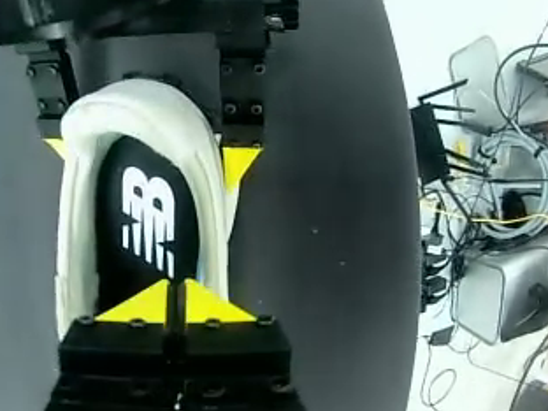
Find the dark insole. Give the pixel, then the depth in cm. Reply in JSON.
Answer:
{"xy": [150, 220], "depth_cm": 18.9}

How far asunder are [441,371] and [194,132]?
1354mm

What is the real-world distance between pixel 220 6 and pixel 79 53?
0.145 meters

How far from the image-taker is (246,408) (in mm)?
72

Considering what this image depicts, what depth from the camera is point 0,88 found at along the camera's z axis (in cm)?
20.3

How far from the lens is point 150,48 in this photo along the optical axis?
0.217 m

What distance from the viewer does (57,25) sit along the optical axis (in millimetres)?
65

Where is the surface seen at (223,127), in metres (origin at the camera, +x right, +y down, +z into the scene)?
(-0.023, -0.036, 0.169)

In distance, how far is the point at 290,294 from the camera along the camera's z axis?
245 mm

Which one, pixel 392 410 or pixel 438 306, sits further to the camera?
pixel 438 306

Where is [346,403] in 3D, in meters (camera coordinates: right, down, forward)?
(0.067, 0.155, 0.261)

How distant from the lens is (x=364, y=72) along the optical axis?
24.1cm

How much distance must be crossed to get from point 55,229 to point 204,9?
18.1 centimetres

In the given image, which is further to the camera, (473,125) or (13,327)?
(473,125)

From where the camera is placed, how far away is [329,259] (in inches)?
9.73

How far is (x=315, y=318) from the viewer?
24.9 cm

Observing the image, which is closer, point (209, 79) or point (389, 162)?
point (209, 79)

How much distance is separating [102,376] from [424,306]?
3.290ft
